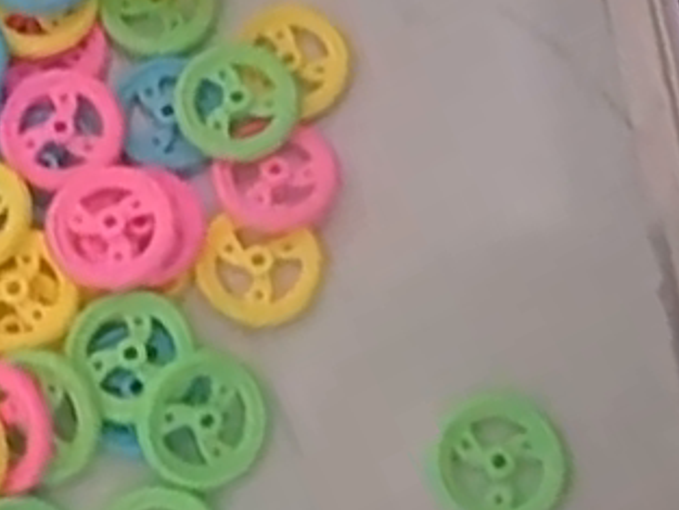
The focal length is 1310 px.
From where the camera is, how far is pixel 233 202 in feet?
1.004

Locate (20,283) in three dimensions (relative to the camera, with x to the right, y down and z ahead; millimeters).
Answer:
(-72, 7, 292)

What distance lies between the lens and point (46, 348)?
0.947ft

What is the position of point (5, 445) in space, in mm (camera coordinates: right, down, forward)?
(-72, 42, 281)

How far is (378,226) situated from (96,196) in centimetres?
8.5

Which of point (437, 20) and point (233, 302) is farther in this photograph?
point (437, 20)

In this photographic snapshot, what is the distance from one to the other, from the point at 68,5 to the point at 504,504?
15.4cm

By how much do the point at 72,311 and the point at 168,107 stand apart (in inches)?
2.19

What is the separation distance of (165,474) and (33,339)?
4.2cm

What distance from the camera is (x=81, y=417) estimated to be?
0.936 feet

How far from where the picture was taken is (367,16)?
0.359 metres

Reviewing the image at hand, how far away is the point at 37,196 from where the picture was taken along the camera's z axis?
0.983ft

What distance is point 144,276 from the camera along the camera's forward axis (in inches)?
11.45

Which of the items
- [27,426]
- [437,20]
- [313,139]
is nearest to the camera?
[27,426]

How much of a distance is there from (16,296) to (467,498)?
0.110 meters

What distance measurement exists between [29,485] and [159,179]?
7.6 cm

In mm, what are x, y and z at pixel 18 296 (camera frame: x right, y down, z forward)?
(-72, 9, 291)

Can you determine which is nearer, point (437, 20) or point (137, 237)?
point (137, 237)

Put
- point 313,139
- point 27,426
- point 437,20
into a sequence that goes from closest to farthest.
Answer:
1. point 27,426
2. point 313,139
3. point 437,20

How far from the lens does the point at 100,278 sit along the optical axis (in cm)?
28.9

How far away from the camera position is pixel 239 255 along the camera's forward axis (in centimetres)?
30.6

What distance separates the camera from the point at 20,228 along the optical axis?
296mm
